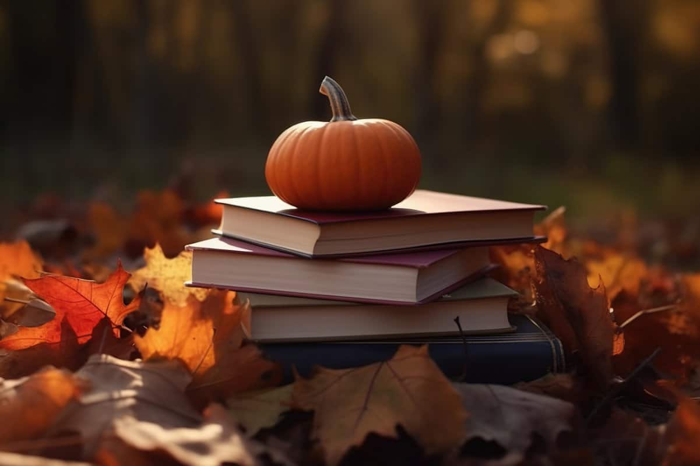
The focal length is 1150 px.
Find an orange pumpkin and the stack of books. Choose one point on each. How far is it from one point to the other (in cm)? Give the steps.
Orange pumpkin: at (343, 160), depth ≈ 82.8 cm
Stack of books: at (380, 282), depth ≈ 75.9 cm
Offset in the image plane ≈ 8.9 cm
Depth offset = 82.8 - 75.9 = 6.9 cm
Straight-line distance = sqrt(offset in the image plane^2 + depth offset^2) = sqrt(8.9^2 + 6.9^2) = 11.3 cm
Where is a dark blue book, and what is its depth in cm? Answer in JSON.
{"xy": [444, 351], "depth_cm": 77.2}
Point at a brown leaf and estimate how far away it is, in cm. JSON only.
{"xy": [383, 403], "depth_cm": 68.1}
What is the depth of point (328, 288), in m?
0.776
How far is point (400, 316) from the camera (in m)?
0.780
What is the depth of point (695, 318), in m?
0.884
